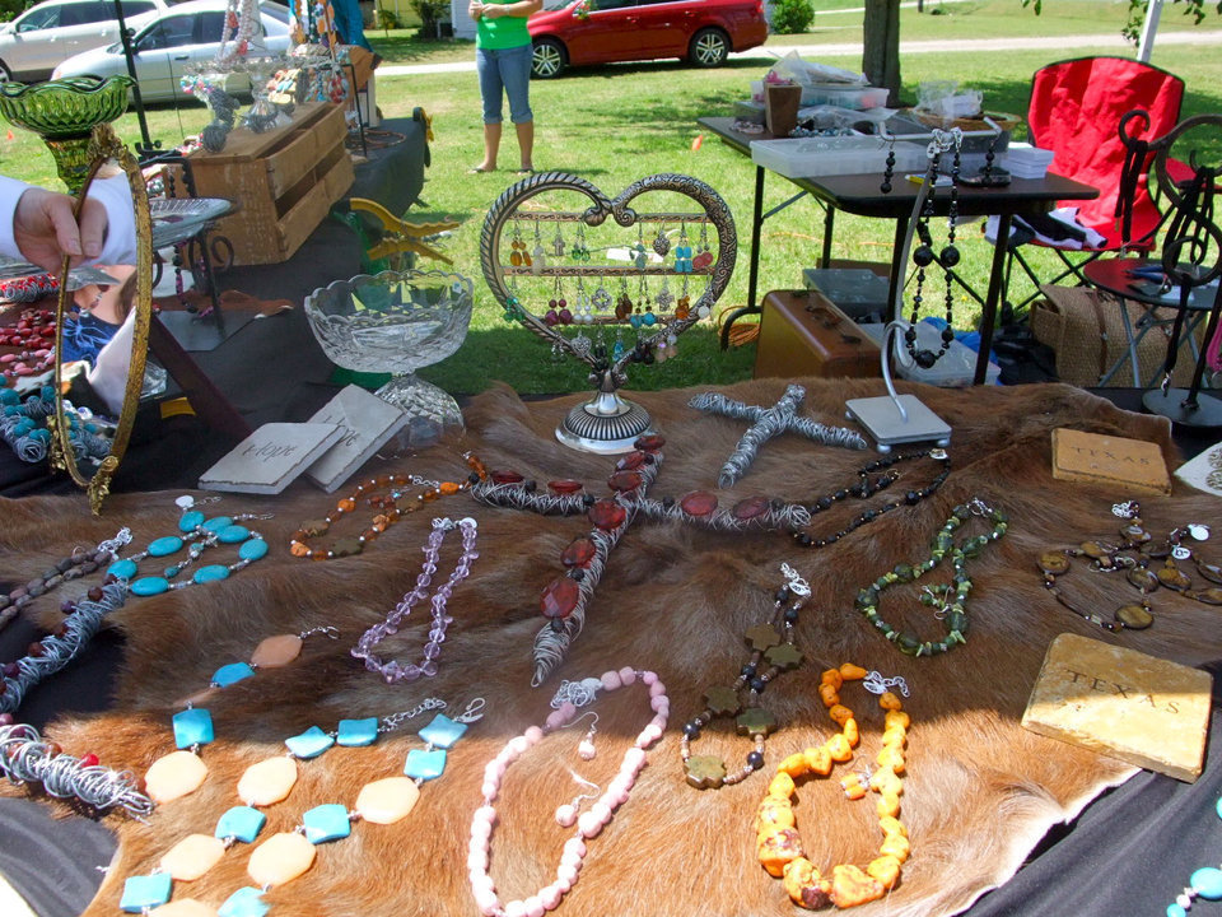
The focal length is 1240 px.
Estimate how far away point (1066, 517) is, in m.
1.302
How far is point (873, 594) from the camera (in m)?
1.195
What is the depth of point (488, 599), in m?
1.189
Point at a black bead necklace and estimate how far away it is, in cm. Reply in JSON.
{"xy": [929, 255], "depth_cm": 149.8}
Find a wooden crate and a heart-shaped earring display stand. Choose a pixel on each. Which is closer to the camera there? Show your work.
Wooden crate: pixel (278, 182), depth ≈ 196.6 cm
Heart-shaped earring display stand: pixel (587, 264), depth ≈ 164.3 cm
Comparison: 164.3 < 196.6
Closer to the camera: heart-shaped earring display stand
